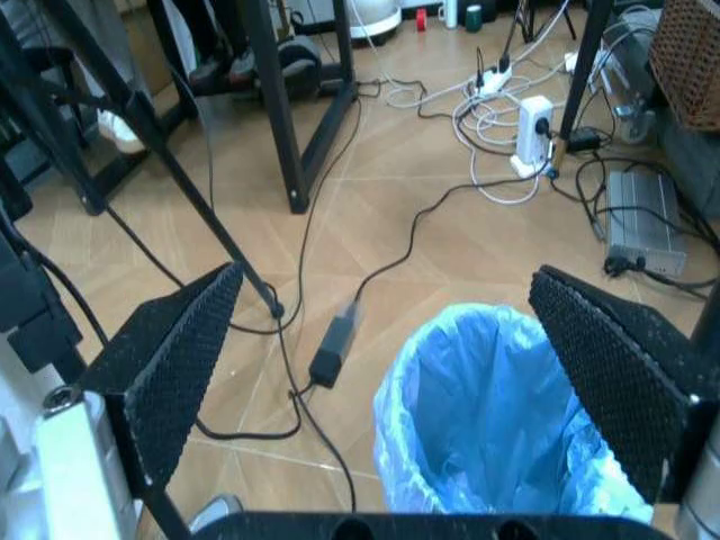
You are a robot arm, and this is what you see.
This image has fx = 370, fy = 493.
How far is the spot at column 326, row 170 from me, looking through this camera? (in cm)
~133.1 cm

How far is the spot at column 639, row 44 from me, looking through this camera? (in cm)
~120.4 cm

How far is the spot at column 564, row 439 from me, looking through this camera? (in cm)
~43.4 cm

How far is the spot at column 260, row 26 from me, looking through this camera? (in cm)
~90.9 cm

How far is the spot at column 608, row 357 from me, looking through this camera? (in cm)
~9.4 cm

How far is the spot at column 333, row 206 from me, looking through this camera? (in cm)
~117.4 cm

